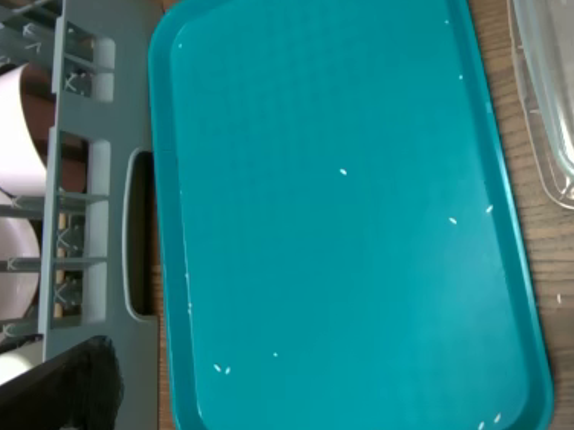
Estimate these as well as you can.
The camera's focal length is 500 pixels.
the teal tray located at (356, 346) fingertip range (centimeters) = 28.0
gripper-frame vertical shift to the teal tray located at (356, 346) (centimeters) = 18.8 down
